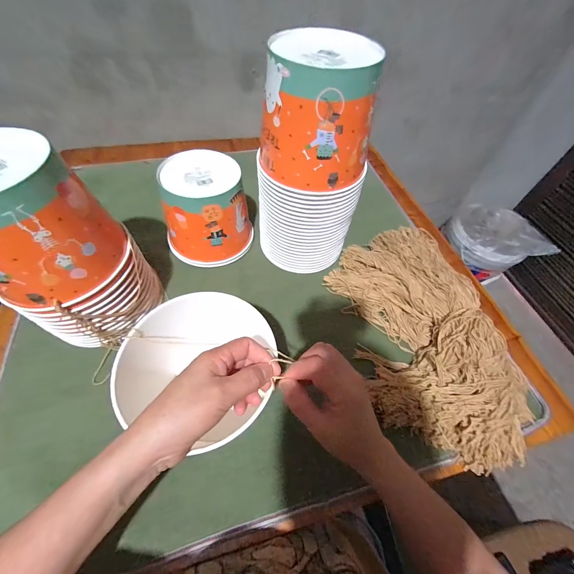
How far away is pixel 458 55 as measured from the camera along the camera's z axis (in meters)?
0.750

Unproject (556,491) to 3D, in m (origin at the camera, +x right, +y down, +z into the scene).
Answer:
(0.944, 0.716, 0.934)

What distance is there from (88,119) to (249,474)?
82.7 centimetres

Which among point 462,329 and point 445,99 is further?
point 445,99

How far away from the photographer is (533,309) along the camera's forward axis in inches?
53.66

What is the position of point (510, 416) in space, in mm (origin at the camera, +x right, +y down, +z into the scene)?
(286, 165, 342)

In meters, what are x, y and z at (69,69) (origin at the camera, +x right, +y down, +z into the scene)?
(-0.470, -0.471, 0.585)

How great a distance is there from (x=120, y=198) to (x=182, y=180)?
0.285 metres

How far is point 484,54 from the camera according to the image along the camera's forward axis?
29.68 inches

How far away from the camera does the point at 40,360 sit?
42.0 centimetres

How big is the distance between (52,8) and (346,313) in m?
0.804

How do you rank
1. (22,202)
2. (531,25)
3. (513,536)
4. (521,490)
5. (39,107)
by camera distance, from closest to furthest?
1. (22,202)
2. (513,536)
3. (39,107)
4. (531,25)
5. (521,490)

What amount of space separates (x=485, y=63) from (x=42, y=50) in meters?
1.108

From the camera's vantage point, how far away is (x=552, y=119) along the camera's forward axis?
3.607 ft

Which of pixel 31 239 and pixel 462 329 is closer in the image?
pixel 31 239

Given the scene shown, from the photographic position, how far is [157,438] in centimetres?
19.2

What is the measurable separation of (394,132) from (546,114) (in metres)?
0.771

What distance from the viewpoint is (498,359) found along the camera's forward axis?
36.5 centimetres

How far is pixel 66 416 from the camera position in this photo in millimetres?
409

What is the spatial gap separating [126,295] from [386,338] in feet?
1.334

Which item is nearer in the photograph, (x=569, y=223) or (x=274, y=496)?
(x=274, y=496)

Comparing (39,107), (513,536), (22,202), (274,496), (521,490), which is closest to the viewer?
(22,202)

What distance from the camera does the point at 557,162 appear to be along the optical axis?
46.85 inches
